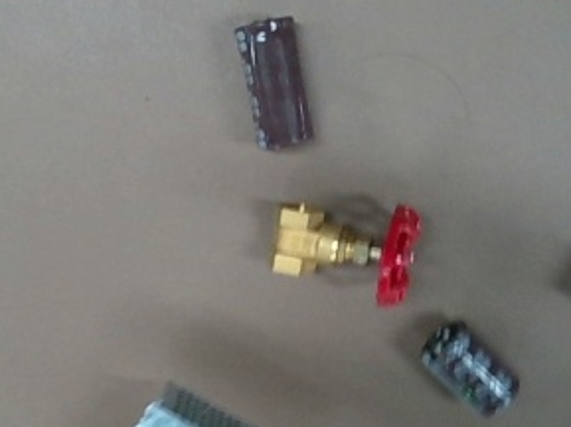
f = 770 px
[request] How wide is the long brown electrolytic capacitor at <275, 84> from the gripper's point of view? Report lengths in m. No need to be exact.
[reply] approx. 0.03 m
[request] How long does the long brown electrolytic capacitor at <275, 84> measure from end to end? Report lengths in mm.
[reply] approx. 63 mm
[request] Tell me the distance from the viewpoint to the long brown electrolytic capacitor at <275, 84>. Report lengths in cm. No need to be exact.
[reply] approx. 38 cm
